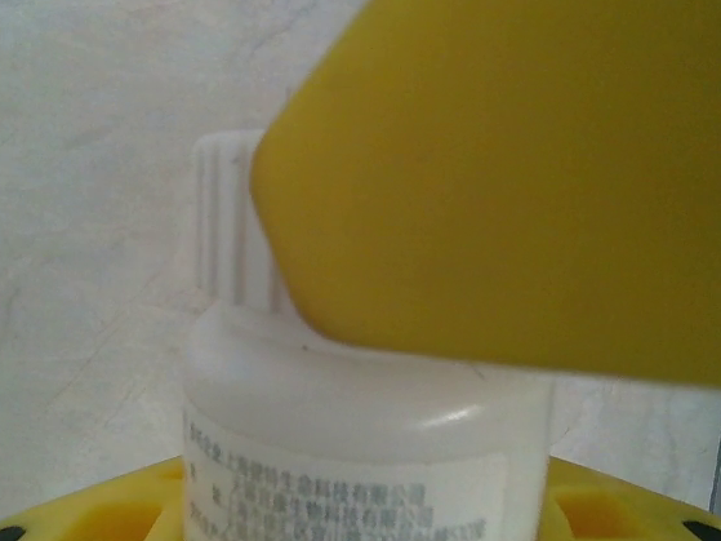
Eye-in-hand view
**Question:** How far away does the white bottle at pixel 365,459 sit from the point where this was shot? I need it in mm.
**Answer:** 50 mm

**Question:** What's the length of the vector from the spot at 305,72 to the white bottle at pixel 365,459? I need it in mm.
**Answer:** 479 mm

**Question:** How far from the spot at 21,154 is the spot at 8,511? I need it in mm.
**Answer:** 235 mm

